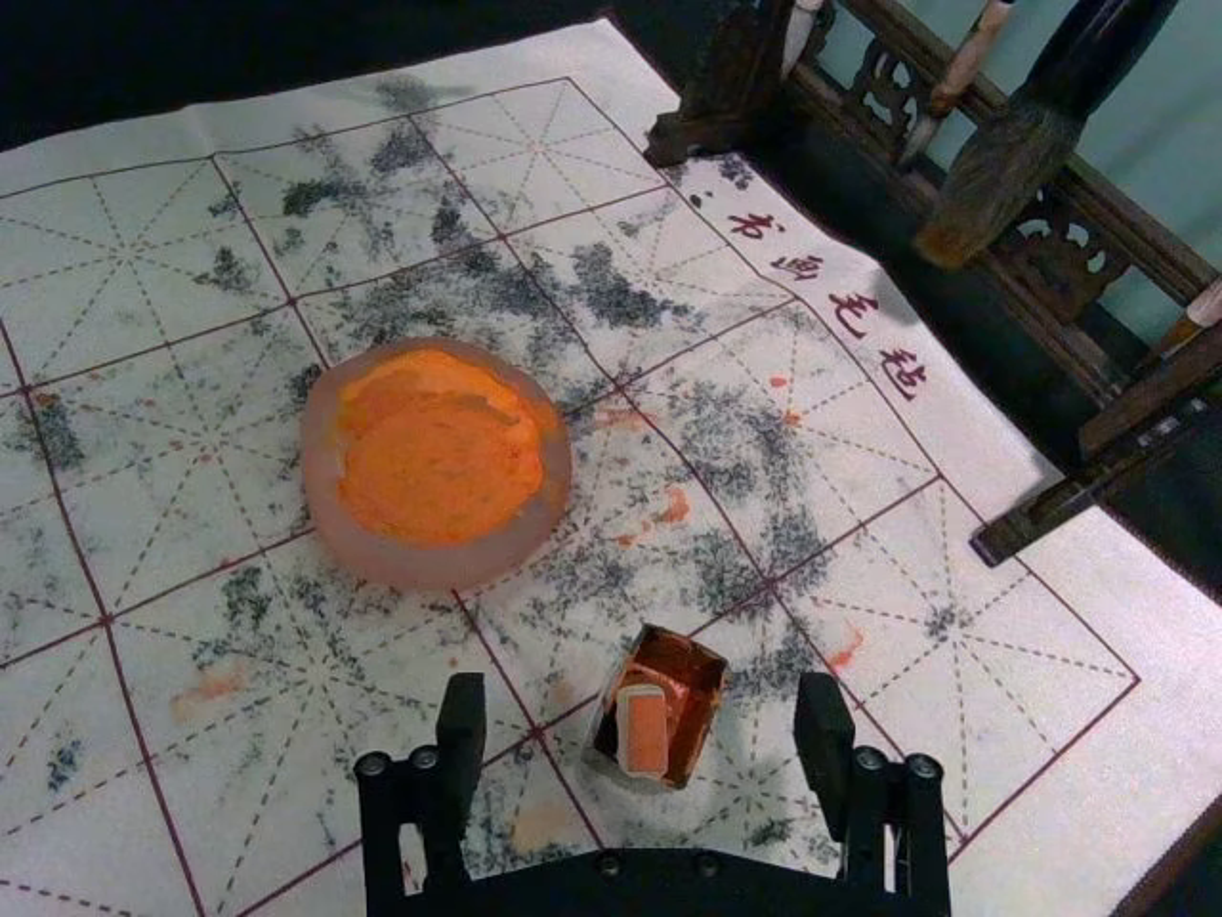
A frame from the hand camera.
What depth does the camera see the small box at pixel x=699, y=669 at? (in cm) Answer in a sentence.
The distance between the lens and the small box at pixel x=699, y=669 is 21.4 centimetres.
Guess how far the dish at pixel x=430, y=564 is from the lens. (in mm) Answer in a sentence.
The z-distance from the camera to the dish at pixel x=430, y=564 is 247 millimetres.
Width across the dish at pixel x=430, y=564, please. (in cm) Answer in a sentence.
From the image, the width of the dish at pixel x=430, y=564 is estimated at 9.2 centimetres.
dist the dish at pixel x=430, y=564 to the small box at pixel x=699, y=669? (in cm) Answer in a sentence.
distance from the dish at pixel x=430, y=564 to the small box at pixel x=699, y=669 is roughly 9.4 centimetres
